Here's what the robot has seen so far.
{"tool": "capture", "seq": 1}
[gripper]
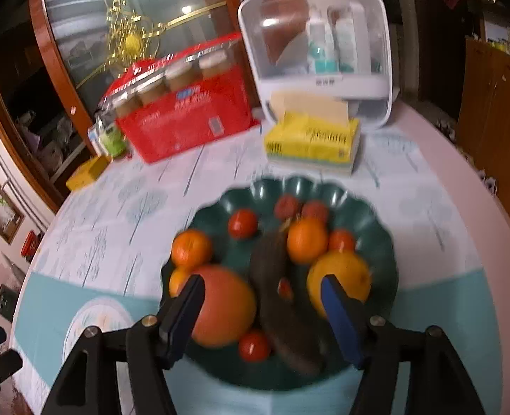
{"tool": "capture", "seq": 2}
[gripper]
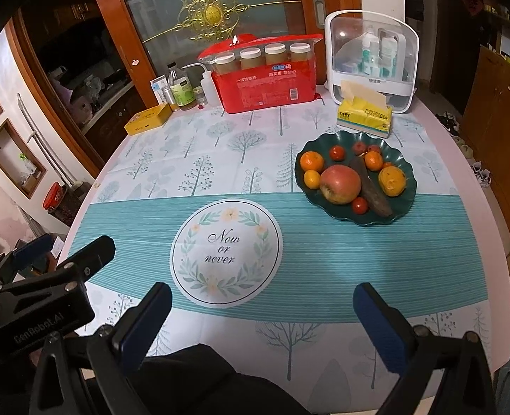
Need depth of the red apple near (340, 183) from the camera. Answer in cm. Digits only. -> 31.2
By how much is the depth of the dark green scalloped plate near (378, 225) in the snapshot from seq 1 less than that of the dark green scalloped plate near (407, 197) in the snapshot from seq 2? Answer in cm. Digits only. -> 12.5
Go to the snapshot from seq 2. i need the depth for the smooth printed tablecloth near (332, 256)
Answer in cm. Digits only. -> 30.8
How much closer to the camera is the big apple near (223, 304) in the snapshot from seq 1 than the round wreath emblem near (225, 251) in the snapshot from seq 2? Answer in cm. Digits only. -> 21.0
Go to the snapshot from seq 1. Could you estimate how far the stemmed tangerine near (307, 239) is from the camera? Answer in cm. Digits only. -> 18.9
